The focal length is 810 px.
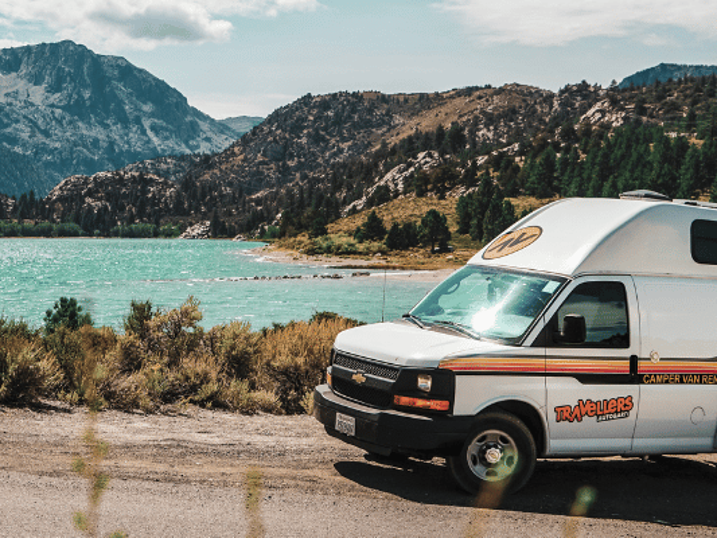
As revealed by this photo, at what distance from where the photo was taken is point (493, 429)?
755 centimetres

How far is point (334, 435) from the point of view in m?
7.99

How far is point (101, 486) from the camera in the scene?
7114 millimetres

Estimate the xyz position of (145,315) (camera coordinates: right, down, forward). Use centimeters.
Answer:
(-389, 85, 1444)

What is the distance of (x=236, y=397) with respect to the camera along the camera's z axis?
12.3m

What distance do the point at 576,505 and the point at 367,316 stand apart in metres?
38.7

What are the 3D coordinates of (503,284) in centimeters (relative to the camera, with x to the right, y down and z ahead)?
(145, 16, 836)

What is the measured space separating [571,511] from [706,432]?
1824 mm

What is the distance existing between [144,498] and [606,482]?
4951 millimetres

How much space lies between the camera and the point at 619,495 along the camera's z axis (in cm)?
839

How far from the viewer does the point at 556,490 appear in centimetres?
834

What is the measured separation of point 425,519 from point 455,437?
787 millimetres

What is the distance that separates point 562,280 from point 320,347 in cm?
682

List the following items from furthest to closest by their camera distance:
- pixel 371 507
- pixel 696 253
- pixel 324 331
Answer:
pixel 324 331 → pixel 696 253 → pixel 371 507

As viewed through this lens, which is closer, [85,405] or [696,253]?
[696,253]

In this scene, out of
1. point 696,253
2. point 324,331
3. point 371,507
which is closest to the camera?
point 371,507

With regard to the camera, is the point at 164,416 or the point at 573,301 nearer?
the point at 573,301

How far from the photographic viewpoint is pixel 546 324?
764cm

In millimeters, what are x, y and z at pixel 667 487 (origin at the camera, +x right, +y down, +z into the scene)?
(3239, 2311, 8934)

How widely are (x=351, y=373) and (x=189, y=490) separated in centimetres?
192

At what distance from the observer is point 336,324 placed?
16.0 m

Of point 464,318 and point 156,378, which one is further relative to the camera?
point 156,378

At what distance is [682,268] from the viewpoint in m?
8.42
